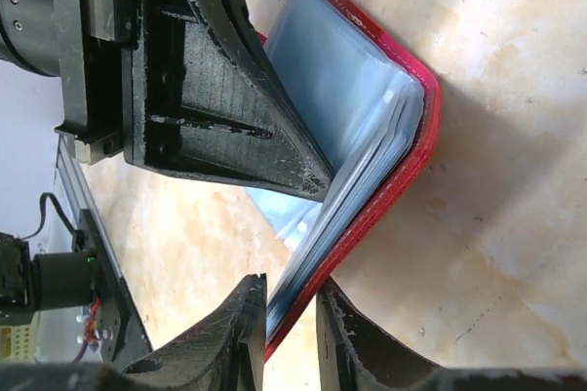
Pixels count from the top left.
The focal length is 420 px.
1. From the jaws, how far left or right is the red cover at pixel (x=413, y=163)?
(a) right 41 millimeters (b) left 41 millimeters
a
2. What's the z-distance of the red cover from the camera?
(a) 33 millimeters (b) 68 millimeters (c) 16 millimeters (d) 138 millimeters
d
